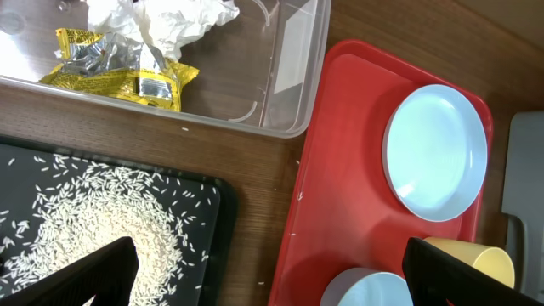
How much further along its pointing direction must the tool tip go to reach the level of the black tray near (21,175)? 5.2 inches
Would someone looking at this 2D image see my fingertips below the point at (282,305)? no
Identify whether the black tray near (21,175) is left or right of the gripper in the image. left
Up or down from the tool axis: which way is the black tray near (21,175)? down
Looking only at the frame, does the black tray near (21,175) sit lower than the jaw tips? no
